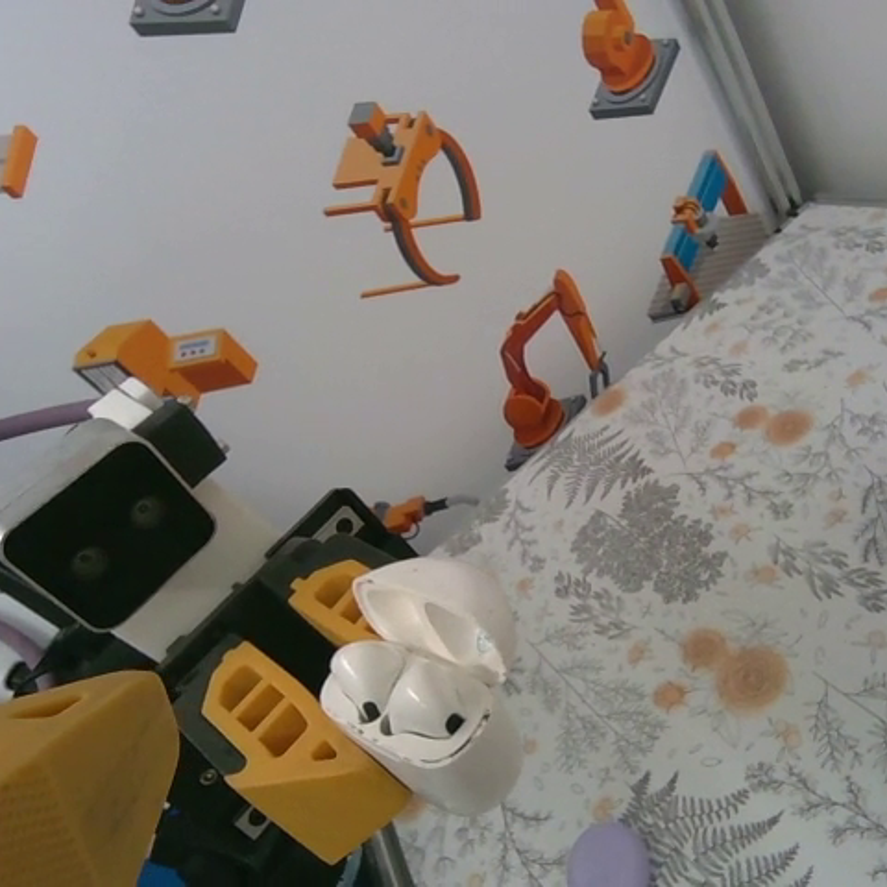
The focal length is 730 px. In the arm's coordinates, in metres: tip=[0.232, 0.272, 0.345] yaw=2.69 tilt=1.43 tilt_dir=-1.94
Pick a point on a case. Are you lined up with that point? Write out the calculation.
Case: at (475, 762)
Going straight down, the gripper lands: below the picture
Offset right in the picture ≈ -0.044 m
Offset up in the picture ≈ 0.029 m
Picture right, in the arm's axes = (cos(yaw), sin(yaw)) = (cos(2.69), sin(2.69)) = (-0.900, 0.436)
Picture up, in the arm's axes = (-sin(yaw), cos(yaw)) = (-0.436, -0.900)
Move = offset right × picture right + offset up × picture up = -0.044 × (-0.900, 0.436) + 0.029 × (-0.436, -0.900) = (0.027, -0.045) m
New position = tip + move = (0.232, 0.272) + (0.027, -0.045) = (0.259, 0.227) m
Distance to move = √(0.027² + (-0.045)²) = 0.052 m
Lined up (within 0.02 m)? 0.052 ≥ 0.02, so no
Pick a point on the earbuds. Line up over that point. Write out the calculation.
Earbuds: at (403, 699)
Going straight down, the gripper lands: below the picture
Offset right in the picture ≈ -0.049 m
Offset up in the picture ≈ 0.034 m
Picture right, in the arm's axes = (cos(yaw), sin(yaw)) = (cos(2.69), sin(2.69)) = (-0.900, 0.436)
Picture up, in the arm's axes = (-sin(yaw), cos(yaw)) = (-0.436, -0.900)
Move = offset right × picture right + offset up × picture up = -0.049 × (-0.900, 0.436) + 0.034 × (-0.436, -0.900) = (0.029, -0.052) m
New position = tip + move = (0.232, 0.272) + (0.029, -0.052) = (0.261, 0.220) m
Distance to move = √(0.029² + (-0.052)²) = 0.060 m
Already lined up (within 0.02 m)? 0.060 ≥ 0.02, so no
